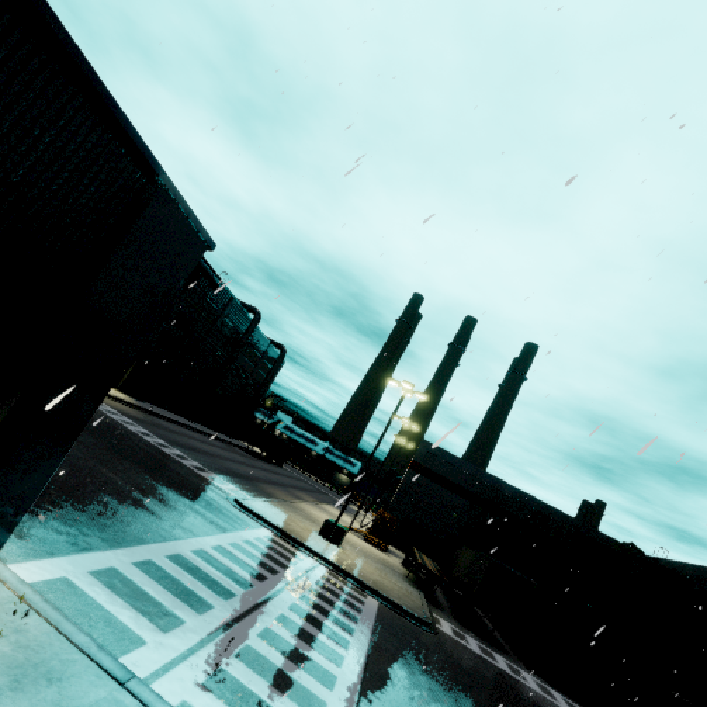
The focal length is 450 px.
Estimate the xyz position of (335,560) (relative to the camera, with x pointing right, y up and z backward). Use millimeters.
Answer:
(-900, -9663, -20773)

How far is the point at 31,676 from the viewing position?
4.63 metres

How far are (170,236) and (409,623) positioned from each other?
752 inches

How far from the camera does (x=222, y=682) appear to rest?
6896 mm

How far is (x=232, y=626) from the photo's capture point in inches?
359

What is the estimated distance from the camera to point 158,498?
15.0 meters

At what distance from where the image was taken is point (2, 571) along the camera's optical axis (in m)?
5.99

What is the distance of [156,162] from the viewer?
12.0 feet

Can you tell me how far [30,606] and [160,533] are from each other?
6522 millimetres

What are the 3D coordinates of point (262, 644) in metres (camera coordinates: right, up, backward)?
(-1.91, -6.03, -9.10)

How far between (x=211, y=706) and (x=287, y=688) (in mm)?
2137

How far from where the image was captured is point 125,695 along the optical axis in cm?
518

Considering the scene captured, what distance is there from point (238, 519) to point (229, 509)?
1.12 m

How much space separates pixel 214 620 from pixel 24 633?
4.39 metres

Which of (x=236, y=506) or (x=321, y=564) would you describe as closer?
(x=321, y=564)

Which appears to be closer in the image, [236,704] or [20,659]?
[20,659]

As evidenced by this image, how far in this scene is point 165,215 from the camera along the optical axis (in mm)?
4050

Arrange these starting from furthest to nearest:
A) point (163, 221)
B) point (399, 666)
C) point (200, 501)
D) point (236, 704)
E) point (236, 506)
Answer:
point (236, 506) → point (200, 501) → point (399, 666) → point (236, 704) → point (163, 221)

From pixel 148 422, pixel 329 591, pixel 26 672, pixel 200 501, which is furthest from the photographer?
pixel 148 422

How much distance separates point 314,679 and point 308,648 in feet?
4.35

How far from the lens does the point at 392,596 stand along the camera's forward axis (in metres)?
20.2

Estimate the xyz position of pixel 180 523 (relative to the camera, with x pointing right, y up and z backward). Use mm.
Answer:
(-5449, -5354, -13737)

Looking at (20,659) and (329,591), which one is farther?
(329,591)
